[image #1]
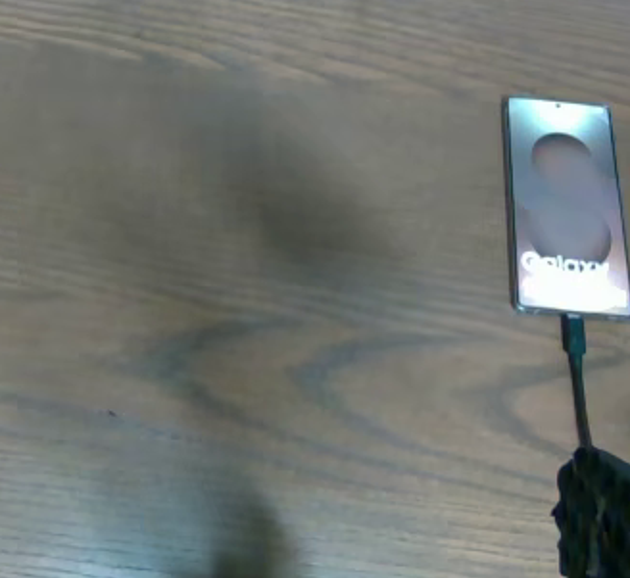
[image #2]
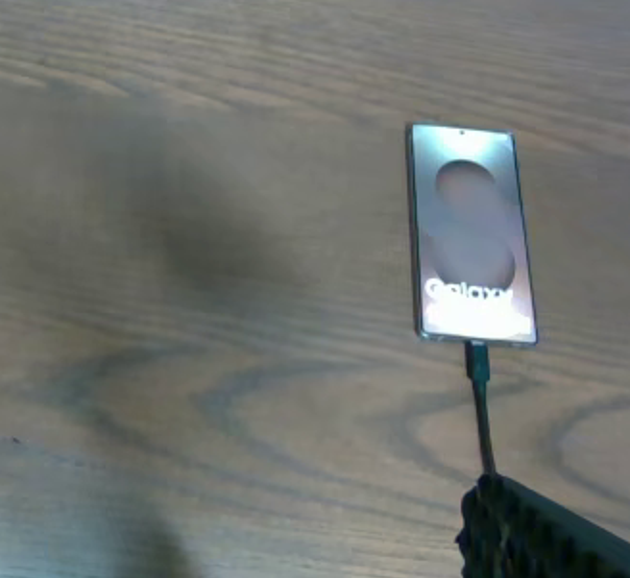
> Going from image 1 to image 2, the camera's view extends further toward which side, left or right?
right
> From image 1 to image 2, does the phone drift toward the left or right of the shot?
left
